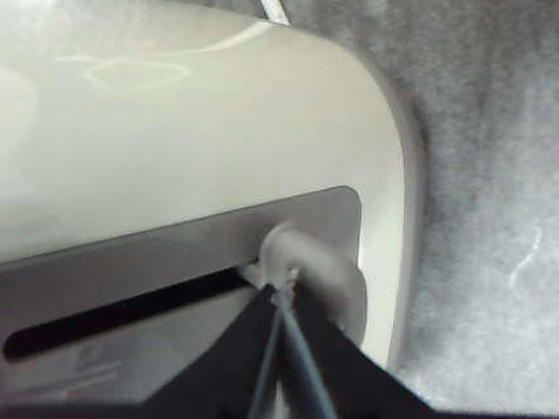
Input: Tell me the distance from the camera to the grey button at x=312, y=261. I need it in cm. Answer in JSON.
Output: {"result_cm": 13.3}
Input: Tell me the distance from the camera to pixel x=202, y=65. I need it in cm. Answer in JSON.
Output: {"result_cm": 15.7}
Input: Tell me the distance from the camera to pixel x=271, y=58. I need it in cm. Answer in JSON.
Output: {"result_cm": 17.0}
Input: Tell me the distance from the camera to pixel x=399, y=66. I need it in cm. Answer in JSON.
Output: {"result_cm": 20.6}
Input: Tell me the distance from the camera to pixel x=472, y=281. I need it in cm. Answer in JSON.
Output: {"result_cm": 20.0}
